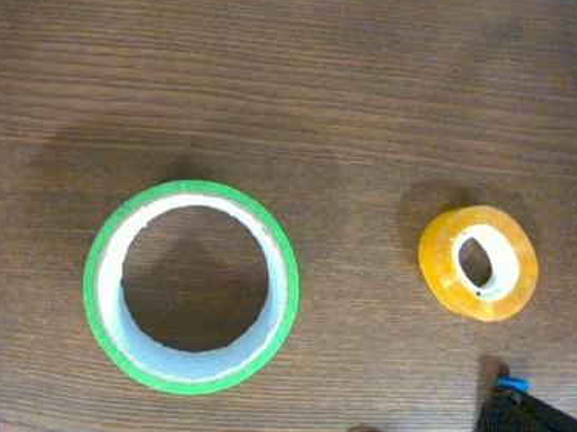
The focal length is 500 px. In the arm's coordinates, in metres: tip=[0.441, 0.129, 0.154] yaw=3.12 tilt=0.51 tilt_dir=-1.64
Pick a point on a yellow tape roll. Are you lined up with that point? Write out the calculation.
Yellow tape roll: at (491, 302)
Where the gripper would land: (229, 315)
Error right in the picture ~ 0.131 m
Error up in the picture ~ 0.010 m
Picture right, in the arm's axes = (cos(yaw), sin(yaw)) = (cos(3.12), sin(3.12)) = (-1.000, 0.022)
Picture up, in the arm's axes = (-sin(yaw), cos(yaw)) = (-0.022, -1.000)
Move = error right * picture right + error up * picture up = 0.131 * (-1.000, 0.022) + 0.010 * (-0.022, -1.000) = (-0.131, -0.007) m
Target = tip + move = (0.441, 0.129) + (-0.131, -0.007) = (0.310, 0.122) m
Length of the move = sqrt((-0.131)**2 + (-0.007)**2) = 0.131 m
Lined up (within 0.02 m)? 0.131 >= 0.02, so no
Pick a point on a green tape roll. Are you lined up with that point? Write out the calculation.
Green tape roll: at (176, 371)
Where the gripper would land: (229, 315)
Error right in the picture ~ -0.023 m
Error up in the picture ~ -0.019 m
Picture right, in the arm's axes = (cos(yaw), sin(yaw)) = (cos(3.12), sin(3.12)) = (-1.000, 0.022)
Picture up, in the arm's axes = (-sin(yaw), cos(yaw)) = (-0.022, -1.000)
Move = error right * picture right + error up * picture up = -0.023 * (-1.000, 0.022) + (-0.019) * (-0.022, -1.000) = (0.023, 0.018) m
Target = tip + move = (0.441, 0.129) + (0.023, 0.018) = (0.464, 0.147) m
Length of the move = sqrt(0.023**2 + 0.018**2) = 0.029 m
Lined up (within 0.02 m)? 0.029 >= 0.02, so no
